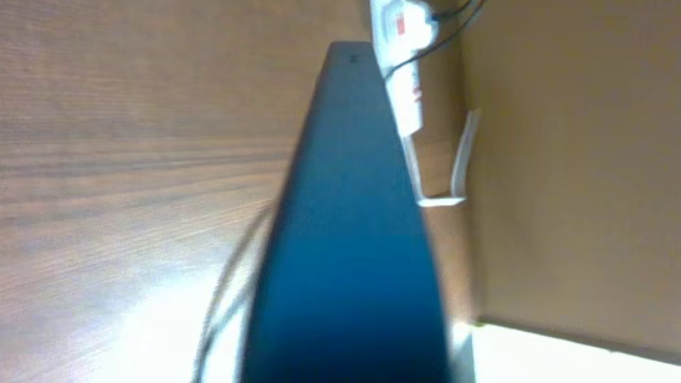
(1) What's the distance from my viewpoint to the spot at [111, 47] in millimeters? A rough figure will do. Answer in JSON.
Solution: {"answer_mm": 225}
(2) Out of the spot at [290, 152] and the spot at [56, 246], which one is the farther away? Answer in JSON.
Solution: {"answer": "spot at [290, 152]"}
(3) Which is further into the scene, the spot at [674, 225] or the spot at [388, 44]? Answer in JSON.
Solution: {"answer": "spot at [674, 225]"}
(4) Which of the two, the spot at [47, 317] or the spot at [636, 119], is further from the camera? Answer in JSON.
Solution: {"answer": "spot at [636, 119]"}
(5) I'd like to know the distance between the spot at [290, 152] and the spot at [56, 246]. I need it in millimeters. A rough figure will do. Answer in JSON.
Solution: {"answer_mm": 187}
